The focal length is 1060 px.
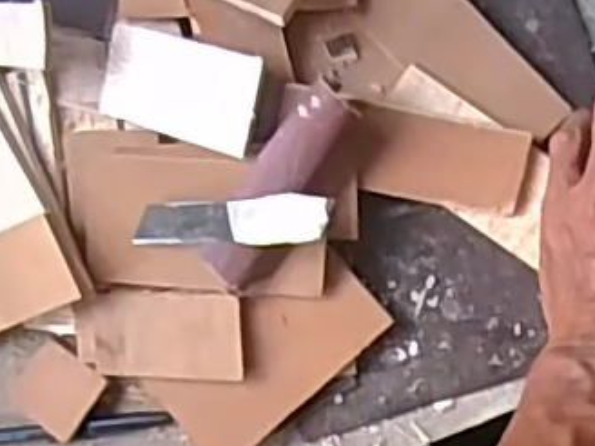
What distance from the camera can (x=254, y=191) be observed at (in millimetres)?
465

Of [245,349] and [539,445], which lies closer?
[539,445]

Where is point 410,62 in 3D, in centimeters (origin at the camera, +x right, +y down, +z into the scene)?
(5.1, -7.2, 47.1)

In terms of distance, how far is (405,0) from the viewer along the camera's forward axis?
465mm

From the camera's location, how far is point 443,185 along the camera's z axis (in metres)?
0.477

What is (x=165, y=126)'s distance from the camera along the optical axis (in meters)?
0.491

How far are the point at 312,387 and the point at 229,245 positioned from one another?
83mm

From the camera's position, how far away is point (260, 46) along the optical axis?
1.517 ft

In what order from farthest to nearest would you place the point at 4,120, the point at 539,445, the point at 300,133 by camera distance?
the point at 4,120, the point at 300,133, the point at 539,445

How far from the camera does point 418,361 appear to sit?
50.2cm

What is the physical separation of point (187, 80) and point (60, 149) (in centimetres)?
7.6

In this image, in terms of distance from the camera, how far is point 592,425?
0.386 metres

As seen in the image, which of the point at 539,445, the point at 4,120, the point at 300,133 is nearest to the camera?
the point at 539,445

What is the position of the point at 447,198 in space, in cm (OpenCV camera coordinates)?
(6.8, -1.1, 47.8)

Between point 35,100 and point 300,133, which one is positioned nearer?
point 300,133

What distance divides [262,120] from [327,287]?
3.22 inches

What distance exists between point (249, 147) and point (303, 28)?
0.196 ft

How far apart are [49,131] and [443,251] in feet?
0.631

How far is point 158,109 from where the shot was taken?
19.23 inches

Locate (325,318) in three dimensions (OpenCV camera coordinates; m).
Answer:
(0.013, 0.044, 0.491)

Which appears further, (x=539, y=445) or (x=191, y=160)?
(x=191, y=160)

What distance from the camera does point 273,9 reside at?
0.448 m

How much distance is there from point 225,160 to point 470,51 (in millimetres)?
118
